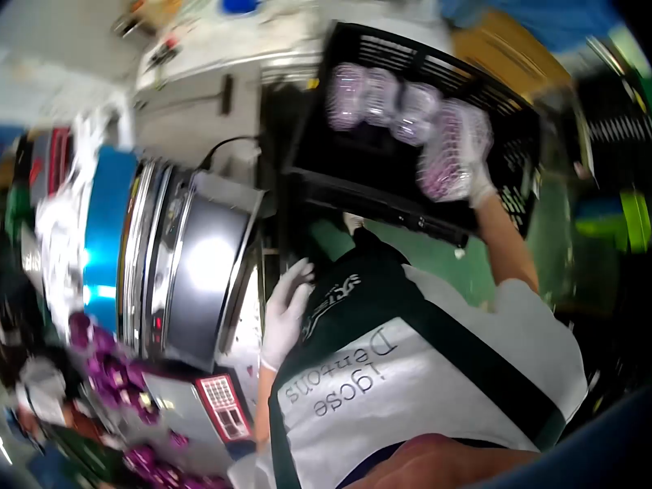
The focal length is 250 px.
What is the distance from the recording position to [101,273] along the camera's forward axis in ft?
1.381

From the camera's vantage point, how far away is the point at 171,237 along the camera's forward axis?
46.3 cm

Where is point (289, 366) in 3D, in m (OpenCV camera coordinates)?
(-0.045, 0.157, 0.292)

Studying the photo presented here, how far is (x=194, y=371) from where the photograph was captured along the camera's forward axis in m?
0.692

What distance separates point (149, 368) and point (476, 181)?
1.062 m

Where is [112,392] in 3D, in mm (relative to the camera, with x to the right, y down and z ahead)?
(-831, 597, 580)

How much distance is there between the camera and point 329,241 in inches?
50.11

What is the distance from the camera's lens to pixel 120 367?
64.7 cm

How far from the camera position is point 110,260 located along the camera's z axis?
0.410 meters

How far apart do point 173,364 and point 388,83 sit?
107.2 cm

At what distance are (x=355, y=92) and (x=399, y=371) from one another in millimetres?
612

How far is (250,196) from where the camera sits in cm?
46.1

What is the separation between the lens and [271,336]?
349mm

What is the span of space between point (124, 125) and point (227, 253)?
0.515 metres

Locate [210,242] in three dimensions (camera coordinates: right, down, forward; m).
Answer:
(-0.236, -0.003, 0.476)

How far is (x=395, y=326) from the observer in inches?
9.24
